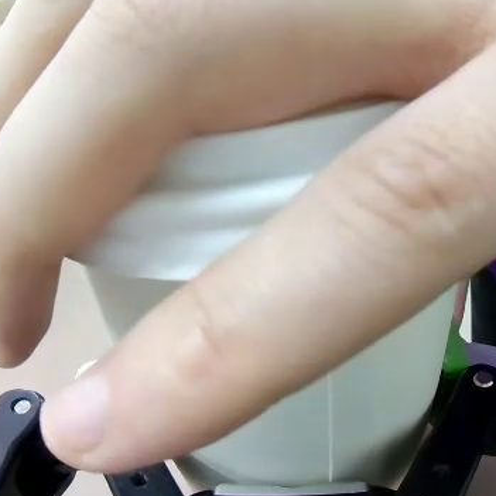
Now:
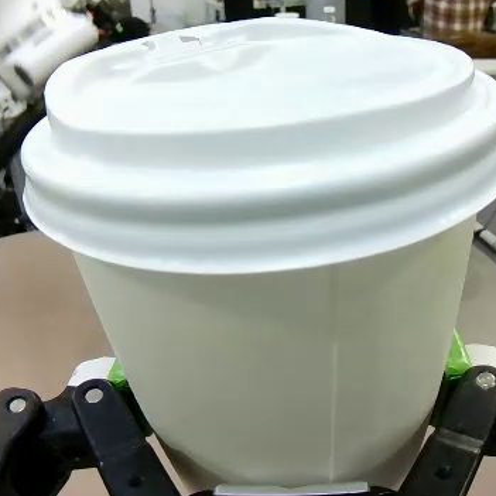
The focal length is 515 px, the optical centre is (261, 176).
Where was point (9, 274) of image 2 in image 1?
out of view
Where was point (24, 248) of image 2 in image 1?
out of view
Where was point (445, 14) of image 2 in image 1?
out of view
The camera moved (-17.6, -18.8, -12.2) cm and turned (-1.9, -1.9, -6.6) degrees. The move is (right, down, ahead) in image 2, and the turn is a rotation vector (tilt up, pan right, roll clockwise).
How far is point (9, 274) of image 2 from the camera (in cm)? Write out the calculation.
Same point in image 1: out of view, so can't triangulate
Depth ~ 74.0 cm
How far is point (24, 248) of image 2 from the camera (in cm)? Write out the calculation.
Same point in image 1: out of view, so can't triangulate
Depth ~ 80.8 cm
